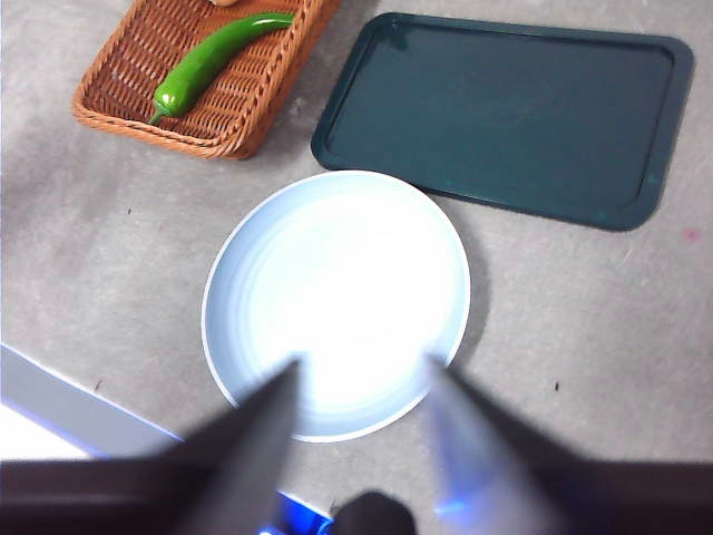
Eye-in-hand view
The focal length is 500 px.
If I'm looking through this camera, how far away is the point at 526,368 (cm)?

I'd say 32.4 cm.

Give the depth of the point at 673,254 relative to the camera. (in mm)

Approximately 324 mm.

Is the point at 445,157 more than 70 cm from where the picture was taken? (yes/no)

no

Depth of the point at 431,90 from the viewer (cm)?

Looks like 41.6 cm.

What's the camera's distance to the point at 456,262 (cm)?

It's 35.4 cm away.

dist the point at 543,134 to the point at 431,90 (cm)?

I'd say 10.0 cm.

